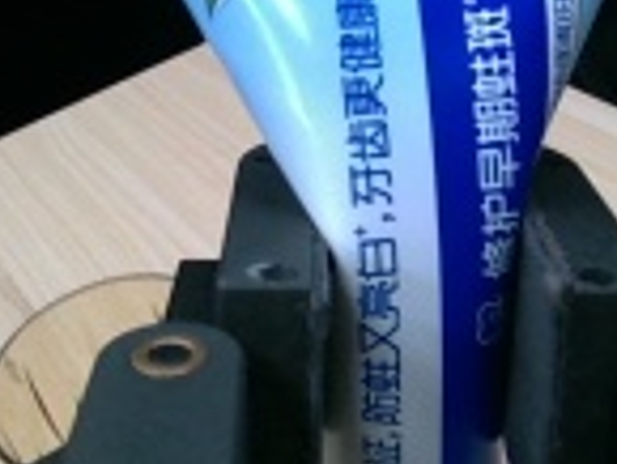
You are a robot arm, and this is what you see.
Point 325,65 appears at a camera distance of 0.081 meters.
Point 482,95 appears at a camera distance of 0.081 meters.
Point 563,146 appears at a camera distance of 0.474 meters.
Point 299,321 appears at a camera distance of 0.076 meters.
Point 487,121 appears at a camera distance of 0.082 meters.
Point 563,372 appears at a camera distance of 0.076 meters.
